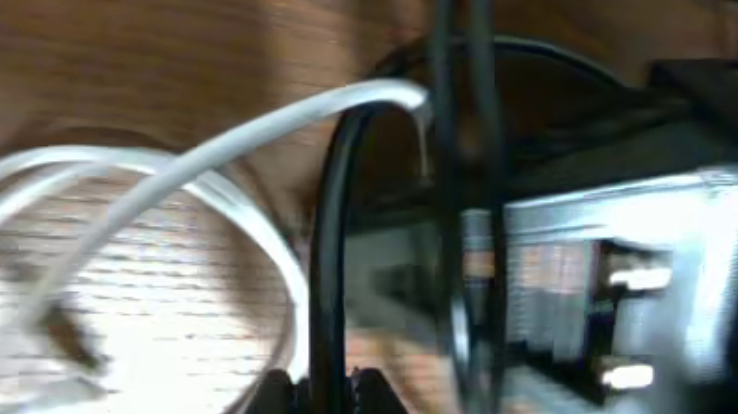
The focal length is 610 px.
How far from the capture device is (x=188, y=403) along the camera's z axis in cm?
14.1

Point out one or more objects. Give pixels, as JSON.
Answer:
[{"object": "white cable", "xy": [224, 143]}, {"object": "black cable", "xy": [329, 221]}]

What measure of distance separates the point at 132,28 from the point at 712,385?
11.8cm

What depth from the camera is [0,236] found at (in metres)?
0.110

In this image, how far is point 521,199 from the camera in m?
0.102

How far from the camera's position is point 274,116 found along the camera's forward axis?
125 millimetres

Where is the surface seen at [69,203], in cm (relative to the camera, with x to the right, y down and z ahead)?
(-5.8, -0.1, 11.3)

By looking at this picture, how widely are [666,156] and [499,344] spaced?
4.2 centimetres

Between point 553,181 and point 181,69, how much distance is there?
0.071 meters

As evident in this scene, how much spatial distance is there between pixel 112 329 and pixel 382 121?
7.4 cm

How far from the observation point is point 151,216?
121 mm

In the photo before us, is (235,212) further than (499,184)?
Yes

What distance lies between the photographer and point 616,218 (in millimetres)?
99

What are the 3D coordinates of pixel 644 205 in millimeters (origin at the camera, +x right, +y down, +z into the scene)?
(42, 0, 96)

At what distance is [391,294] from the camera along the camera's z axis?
0.412 ft

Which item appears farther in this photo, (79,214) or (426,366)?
(426,366)

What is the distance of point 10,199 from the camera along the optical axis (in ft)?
0.355

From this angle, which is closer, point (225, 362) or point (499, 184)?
point (499, 184)
